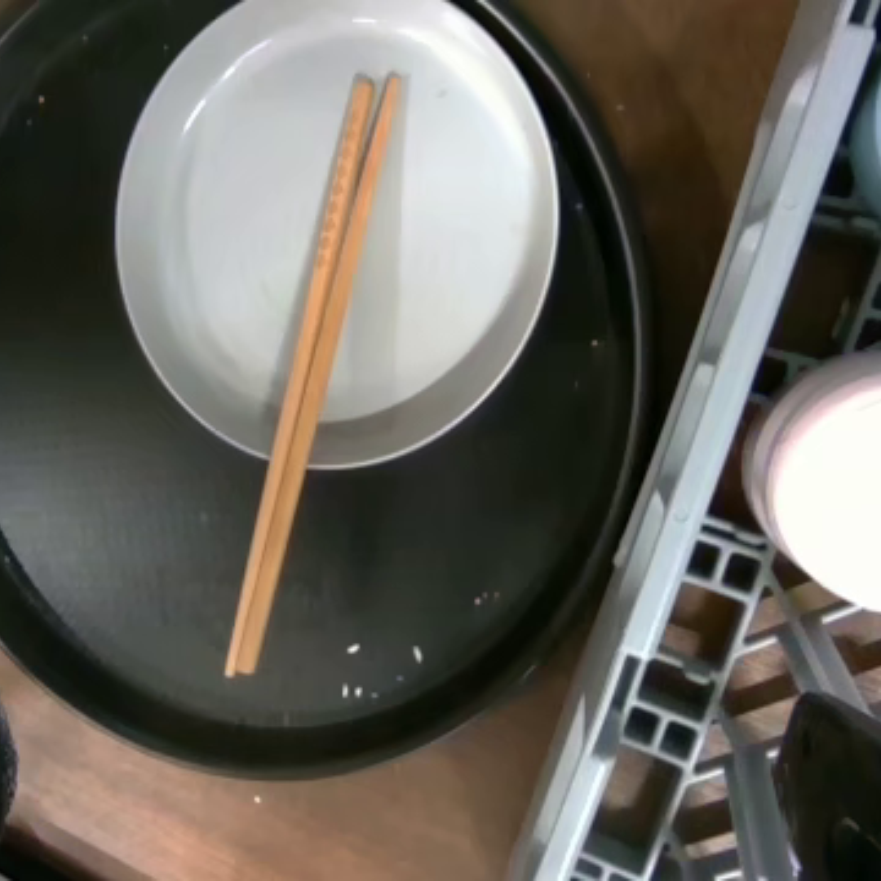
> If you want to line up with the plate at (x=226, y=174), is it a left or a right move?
left
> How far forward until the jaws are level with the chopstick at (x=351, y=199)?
about 25.4 cm
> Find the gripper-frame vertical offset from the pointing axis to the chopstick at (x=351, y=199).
up 2.7 cm
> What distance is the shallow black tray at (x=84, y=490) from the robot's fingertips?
about 32.6 cm
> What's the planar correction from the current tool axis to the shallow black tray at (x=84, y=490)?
left 14.8 cm and down 11.2 cm
